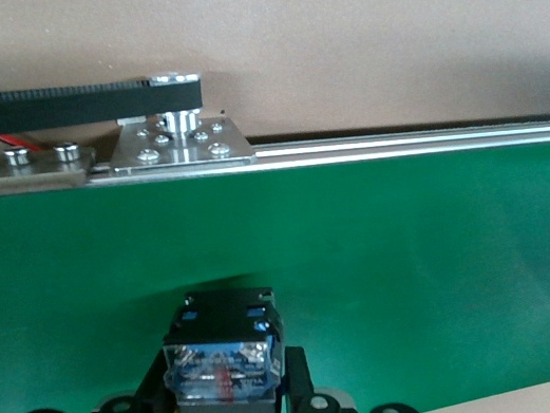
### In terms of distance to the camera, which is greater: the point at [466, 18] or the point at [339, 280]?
That's the point at [466, 18].

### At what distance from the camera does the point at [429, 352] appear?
I'd say 201 mm.

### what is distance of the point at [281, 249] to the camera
Depth: 156 mm.

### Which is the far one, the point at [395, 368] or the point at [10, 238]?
The point at [395, 368] is the farther one.

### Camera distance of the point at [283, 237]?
The point at [283, 237] sits about 154 mm away.

